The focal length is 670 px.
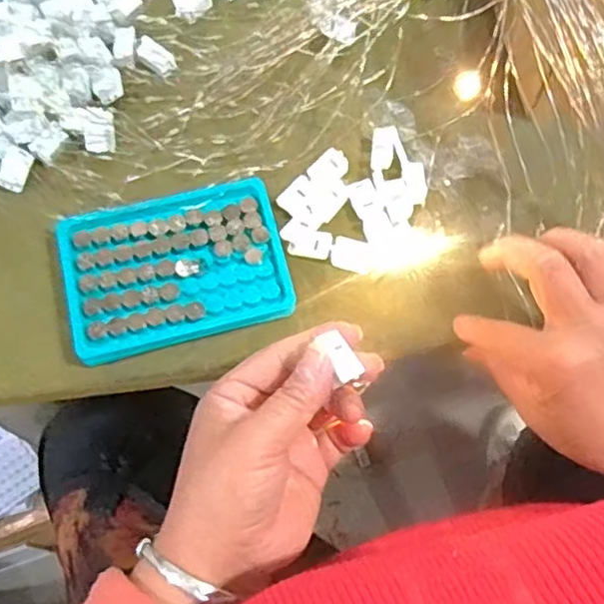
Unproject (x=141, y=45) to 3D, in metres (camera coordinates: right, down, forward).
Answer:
(-0.115, -0.183, 0.513)

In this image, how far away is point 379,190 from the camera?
0.459 metres

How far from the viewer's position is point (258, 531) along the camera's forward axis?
307 mm

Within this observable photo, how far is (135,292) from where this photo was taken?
0.418 meters

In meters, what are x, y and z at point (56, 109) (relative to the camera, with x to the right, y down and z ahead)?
(-0.163, -0.127, 0.473)

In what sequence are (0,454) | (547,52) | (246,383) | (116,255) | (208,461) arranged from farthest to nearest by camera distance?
(0,454), (116,255), (547,52), (246,383), (208,461)

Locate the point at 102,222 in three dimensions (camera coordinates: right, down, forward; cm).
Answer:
(-12.4, -4.8, 43.5)

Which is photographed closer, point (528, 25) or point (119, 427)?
point (528, 25)

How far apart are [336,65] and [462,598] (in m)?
0.352

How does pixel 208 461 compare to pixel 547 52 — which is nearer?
pixel 208 461

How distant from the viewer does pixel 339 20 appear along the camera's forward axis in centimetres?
44.2

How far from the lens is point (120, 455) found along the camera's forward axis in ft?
1.673

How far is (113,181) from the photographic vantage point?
1.487 ft

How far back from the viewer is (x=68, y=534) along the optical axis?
51.8 centimetres

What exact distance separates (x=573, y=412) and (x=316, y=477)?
14.7 cm

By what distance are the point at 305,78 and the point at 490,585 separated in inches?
13.61

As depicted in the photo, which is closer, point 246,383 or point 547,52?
point 246,383

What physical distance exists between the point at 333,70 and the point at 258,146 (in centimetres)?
7.0

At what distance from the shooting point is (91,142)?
476 millimetres

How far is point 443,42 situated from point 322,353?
1.025ft

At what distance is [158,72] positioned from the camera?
51.2 cm

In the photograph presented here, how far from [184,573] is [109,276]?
192 mm

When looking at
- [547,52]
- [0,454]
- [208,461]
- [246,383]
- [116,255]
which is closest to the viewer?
[208,461]
